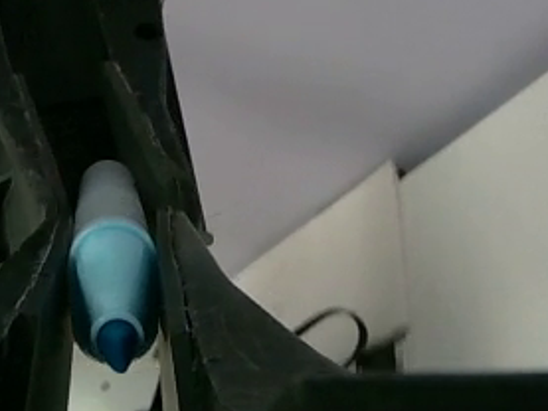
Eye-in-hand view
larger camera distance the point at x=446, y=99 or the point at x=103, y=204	point at x=446, y=99
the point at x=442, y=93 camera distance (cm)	63.8
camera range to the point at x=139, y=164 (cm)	17.3
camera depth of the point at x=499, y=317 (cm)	49.3
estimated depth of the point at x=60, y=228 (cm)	13.1
